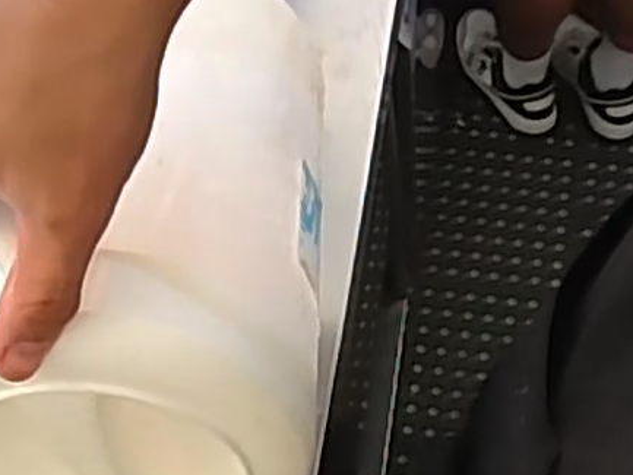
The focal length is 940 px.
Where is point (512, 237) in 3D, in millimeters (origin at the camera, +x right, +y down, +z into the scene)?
(328, -1, 1560)

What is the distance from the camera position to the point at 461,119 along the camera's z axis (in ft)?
5.495

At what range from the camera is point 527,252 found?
60.71 inches

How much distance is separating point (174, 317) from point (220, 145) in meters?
0.091

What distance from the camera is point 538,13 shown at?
1.699m

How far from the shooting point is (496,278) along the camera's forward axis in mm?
1530

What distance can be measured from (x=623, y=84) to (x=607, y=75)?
4.0 cm

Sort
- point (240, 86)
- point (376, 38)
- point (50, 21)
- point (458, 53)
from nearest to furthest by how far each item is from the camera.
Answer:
1. point (50, 21)
2. point (240, 86)
3. point (376, 38)
4. point (458, 53)

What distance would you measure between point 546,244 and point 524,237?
0.127 feet

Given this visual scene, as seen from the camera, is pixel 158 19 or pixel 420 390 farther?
pixel 420 390

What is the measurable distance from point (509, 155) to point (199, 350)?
4.483ft

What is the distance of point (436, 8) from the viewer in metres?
1.695

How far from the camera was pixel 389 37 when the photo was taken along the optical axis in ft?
2.515

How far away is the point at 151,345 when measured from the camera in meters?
0.325

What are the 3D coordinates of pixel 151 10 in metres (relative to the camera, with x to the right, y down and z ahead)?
(-0.047, -0.066, 0.289)

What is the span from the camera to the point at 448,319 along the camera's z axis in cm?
150.2

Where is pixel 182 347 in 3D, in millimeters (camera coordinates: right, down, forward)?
(-45, 38, 328)

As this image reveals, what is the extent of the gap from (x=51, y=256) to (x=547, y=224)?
1343mm

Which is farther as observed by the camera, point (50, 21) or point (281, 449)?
point (281, 449)

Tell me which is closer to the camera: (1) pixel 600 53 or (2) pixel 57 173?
(2) pixel 57 173

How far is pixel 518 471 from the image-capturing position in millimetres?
497

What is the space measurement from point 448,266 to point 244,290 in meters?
1.209

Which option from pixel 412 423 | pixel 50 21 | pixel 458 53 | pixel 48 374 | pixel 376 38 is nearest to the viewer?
pixel 50 21
